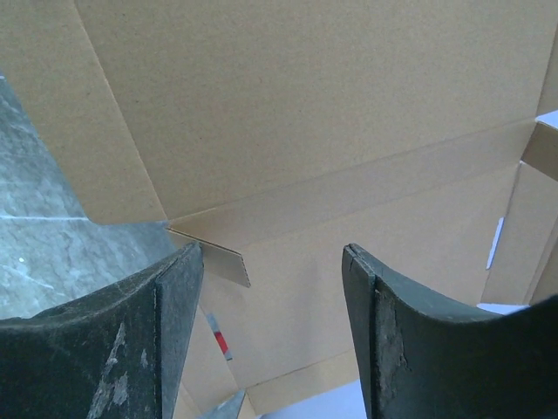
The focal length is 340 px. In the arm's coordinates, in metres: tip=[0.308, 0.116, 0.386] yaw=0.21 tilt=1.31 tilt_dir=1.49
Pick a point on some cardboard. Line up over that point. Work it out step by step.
Cardboard: pixel (291, 131)
Where the gripper would land: (240, 252)
Offset right in the picture ≈ -0.013 m, ignoring height (the point only appears right of the landing spot because of the viewpoint)
Offset up in the picture ≈ 0.043 m
Picture right, in the arm's axes = (cos(yaw), sin(yaw)) = (cos(0.21), sin(0.21)) = (0.978, 0.208)
Picture up, in the arm's axes = (-sin(yaw), cos(yaw)) = (-0.208, 0.978)
Move = offset right × picture right + offset up × picture up = -0.013 × (0.978, 0.208) + 0.043 × (-0.208, 0.978) = (-0.022, 0.039) m
New position = tip + move = (0.308, 0.116) + (-0.022, 0.039) = (0.286, 0.155) m
Length of the move = √((-0.022)² + 0.039²) = 0.045 m
Lined up before the move (within 0.02 m)? 0.045 ≥ 0.02, so no
